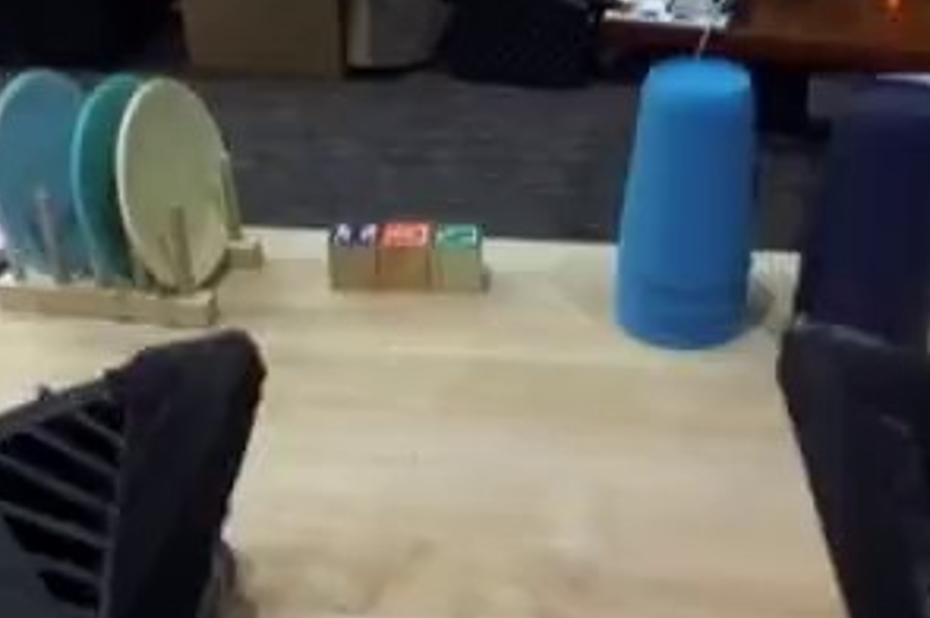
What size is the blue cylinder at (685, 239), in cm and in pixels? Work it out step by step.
True size ≈ 15.2 cm
Edges: (677, 348), (699, 62)
Apparent size = √((699 - 677)² + (348 - 62)²) = 287 px
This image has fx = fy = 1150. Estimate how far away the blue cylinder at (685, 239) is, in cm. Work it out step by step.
Distance = focal length · true size / apparent size = 1150 · 15.2 / 287 = 60.9 cm
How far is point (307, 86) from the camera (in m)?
3.352
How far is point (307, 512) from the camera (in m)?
0.510
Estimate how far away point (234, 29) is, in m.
3.364
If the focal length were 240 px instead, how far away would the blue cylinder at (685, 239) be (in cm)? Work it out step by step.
Distance = focal length · true size / apparent size = 240 · 15.2 / 287 = 12.7 cm
